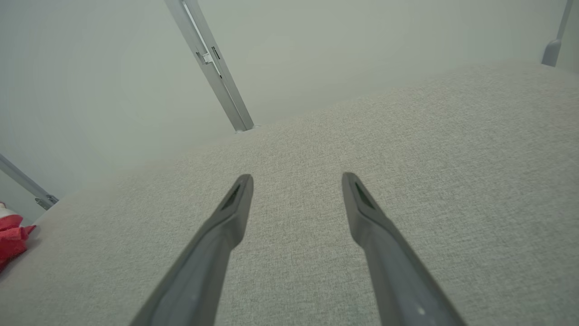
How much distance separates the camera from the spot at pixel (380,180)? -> about 22.7 centimetres
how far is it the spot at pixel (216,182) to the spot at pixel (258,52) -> about 46.3 centimetres
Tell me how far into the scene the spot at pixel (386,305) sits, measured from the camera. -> about 6.2 centimetres
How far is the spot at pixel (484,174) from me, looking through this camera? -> about 19.8 centimetres
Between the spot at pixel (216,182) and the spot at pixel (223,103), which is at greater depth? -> the spot at pixel (223,103)
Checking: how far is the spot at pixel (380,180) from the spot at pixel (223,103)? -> about 61.4 centimetres
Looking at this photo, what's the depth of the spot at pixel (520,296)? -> about 13.0 centimetres
